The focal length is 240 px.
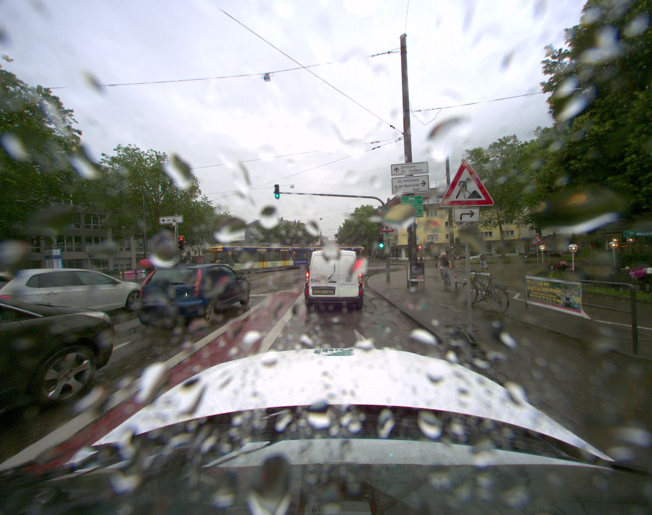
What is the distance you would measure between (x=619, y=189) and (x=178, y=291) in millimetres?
19477

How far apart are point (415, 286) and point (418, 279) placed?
368mm

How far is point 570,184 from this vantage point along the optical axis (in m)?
14.9

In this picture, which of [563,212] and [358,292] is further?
[563,212]

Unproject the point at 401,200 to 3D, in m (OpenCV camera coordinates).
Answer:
(3.37, -2.59, 11.53)

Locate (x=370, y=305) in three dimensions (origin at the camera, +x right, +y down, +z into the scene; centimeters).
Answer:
(111, 135, 681)

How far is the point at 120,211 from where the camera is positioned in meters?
37.0

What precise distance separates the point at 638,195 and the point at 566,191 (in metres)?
3.58

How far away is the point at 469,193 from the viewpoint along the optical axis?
3830mm

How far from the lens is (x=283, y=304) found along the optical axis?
25.7 feet

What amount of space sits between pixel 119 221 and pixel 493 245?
66556 millimetres

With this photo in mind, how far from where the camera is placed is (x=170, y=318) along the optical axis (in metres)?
5.35

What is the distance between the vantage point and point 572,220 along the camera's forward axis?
15.8 meters

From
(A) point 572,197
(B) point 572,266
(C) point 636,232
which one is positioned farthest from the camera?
(A) point 572,197

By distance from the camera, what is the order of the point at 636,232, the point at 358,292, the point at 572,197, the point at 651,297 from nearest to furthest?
the point at 358,292, the point at 651,297, the point at 636,232, the point at 572,197

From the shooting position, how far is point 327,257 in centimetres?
703

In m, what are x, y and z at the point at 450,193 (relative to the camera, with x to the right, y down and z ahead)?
(1.88, -0.97, 3.83)

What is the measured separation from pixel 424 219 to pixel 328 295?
6.97 metres

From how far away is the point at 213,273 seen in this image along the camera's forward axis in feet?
19.2

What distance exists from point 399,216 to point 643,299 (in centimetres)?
937

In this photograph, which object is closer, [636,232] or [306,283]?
[306,283]

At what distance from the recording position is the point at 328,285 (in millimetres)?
6956

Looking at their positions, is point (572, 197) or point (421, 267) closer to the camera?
point (421, 267)
